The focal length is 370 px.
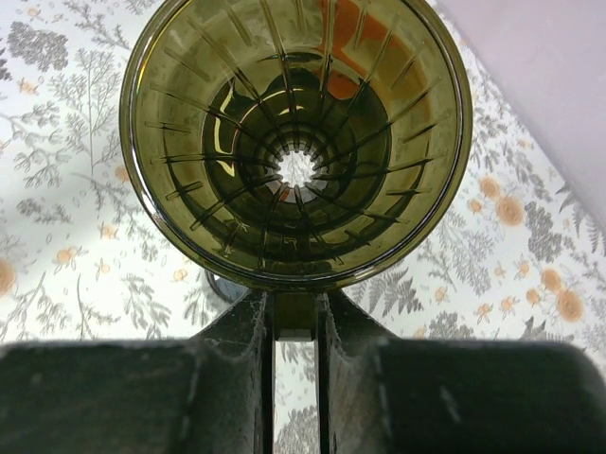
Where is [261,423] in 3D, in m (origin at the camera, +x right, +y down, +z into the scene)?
(-0.007, 0.036, 0.069)

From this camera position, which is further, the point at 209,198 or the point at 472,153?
the point at 472,153

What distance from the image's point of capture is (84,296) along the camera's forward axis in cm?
37.2

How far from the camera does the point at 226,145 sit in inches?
6.22

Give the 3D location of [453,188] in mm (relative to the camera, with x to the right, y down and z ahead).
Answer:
(45, -12, 109)

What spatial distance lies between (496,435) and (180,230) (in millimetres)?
97

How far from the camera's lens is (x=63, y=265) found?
37.5cm

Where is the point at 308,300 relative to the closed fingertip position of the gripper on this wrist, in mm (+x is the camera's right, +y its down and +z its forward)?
(4, 5, -31)

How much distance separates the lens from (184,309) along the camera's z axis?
389 mm

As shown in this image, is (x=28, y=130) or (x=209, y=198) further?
(x=28, y=130)

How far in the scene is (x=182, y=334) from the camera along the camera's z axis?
383 millimetres

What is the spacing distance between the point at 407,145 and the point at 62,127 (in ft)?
1.365

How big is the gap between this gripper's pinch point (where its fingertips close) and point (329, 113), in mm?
71

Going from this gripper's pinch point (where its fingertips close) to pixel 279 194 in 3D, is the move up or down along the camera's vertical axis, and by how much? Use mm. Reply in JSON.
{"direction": "up", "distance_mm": 34}

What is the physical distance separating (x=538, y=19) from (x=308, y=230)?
0.511 metres

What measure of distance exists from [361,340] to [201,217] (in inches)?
2.85

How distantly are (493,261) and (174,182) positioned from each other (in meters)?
0.466

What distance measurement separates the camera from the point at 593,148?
492mm

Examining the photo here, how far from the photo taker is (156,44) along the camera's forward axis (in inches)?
4.39

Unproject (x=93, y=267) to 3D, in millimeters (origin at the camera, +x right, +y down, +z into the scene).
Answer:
(-215, 40, 380)

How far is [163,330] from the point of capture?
1.249 feet

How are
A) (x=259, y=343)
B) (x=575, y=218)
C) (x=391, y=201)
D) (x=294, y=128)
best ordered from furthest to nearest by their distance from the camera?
1. (x=575, y=218)
2. (x=294, y=128)
3. (x=391, y=201)
4. (x=259, y=343)

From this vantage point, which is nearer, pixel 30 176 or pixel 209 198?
pixel 209 198

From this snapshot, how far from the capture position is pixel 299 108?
0.547 ft

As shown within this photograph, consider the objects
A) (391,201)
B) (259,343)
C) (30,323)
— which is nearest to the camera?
(259,343)

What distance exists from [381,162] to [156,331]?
1.064 ft

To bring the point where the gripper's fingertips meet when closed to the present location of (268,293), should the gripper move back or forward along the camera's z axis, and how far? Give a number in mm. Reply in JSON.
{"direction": "back", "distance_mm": 39}
